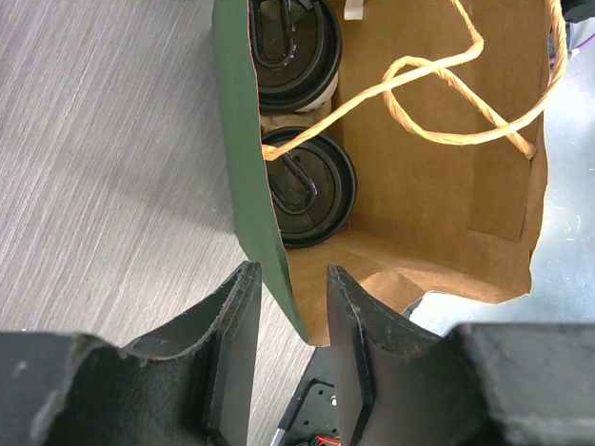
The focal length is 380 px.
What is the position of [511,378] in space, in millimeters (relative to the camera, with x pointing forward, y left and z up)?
(31, -18, -13)

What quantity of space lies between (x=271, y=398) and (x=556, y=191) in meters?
0.468

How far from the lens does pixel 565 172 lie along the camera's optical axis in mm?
511

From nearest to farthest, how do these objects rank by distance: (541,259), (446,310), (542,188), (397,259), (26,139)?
(542,188), (397,259), (26,139), (446,310), (541,259)

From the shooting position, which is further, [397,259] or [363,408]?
[397,259]

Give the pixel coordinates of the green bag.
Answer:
[238, 136]

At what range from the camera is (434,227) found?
0.793 feet

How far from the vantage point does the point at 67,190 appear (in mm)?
346

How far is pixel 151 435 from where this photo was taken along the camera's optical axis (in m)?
0.047

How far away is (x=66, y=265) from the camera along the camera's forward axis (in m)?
0.354

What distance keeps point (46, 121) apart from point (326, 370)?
390 mm

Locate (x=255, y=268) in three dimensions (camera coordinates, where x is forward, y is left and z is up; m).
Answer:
(0.135, 0.015, -0.016)

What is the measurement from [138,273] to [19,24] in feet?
0.791

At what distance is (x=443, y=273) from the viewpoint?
0.189m

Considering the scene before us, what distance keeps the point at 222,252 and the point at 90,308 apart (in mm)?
137

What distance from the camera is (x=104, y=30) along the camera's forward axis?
0.338 m

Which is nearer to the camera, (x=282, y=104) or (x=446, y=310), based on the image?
(x=282, y=104)

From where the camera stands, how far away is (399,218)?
0.933ft
